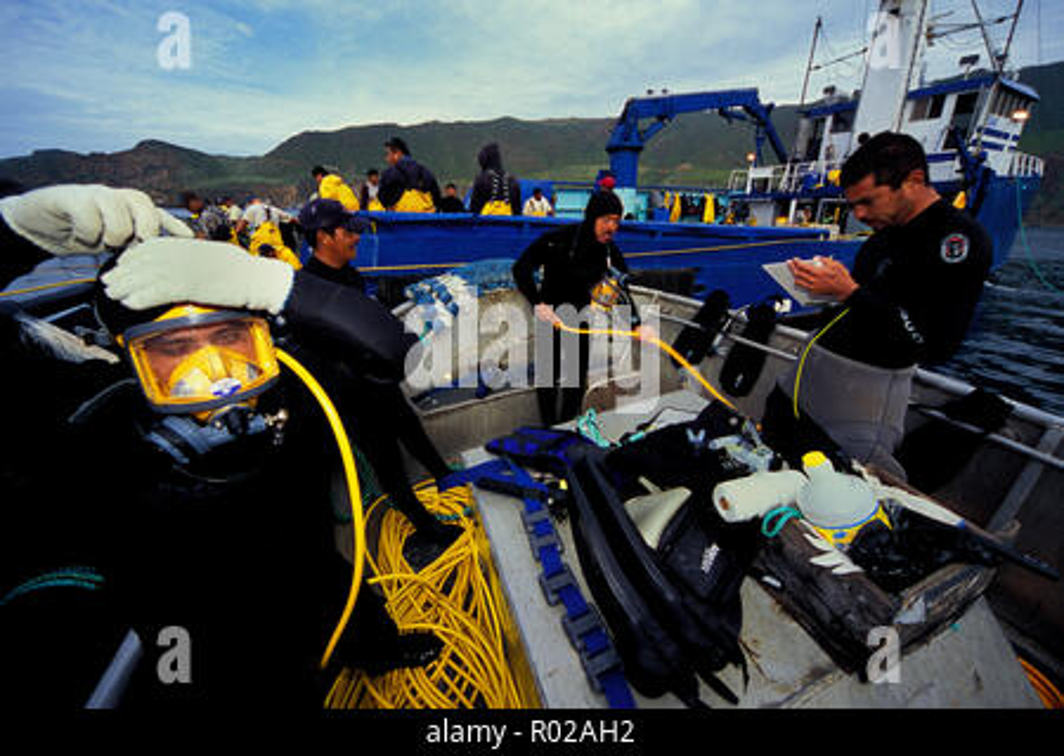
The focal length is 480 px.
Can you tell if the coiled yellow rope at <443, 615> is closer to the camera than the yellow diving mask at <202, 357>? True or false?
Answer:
false
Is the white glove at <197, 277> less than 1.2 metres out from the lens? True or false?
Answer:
true
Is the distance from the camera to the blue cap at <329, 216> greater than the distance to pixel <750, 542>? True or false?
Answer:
true
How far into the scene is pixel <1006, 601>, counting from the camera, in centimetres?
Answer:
105.1 centimetres
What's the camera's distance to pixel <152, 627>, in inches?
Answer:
24.1 inches
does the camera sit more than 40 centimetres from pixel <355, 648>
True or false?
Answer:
true
